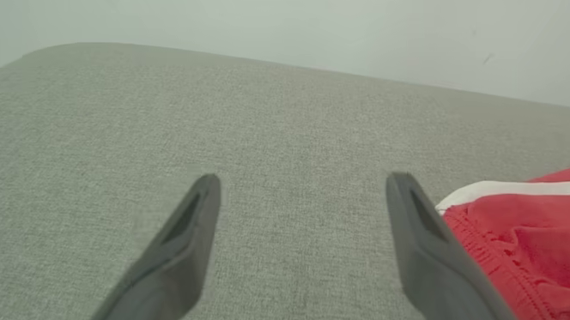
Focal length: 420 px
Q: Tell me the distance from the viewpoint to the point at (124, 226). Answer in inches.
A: 9.4 in
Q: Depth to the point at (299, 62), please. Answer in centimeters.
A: 66.1 cm
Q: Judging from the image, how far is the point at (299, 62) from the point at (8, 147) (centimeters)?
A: 45.2 cm
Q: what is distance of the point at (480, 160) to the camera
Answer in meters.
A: 0.323 m
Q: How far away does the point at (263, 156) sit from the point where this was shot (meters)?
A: 0.299 m
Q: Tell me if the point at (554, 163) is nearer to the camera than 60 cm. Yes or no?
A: yes
